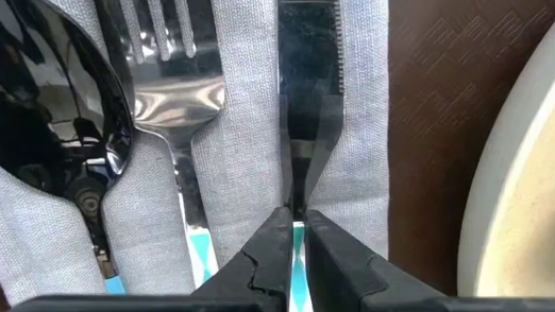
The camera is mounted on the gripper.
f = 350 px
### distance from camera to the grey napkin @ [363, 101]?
9.8 cm

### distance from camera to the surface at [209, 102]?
9.2 cm

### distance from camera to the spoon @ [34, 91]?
7.7 cm

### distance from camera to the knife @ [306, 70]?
9.3 cm

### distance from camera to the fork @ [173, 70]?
8.7 cm

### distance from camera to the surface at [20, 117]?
7.8 cm

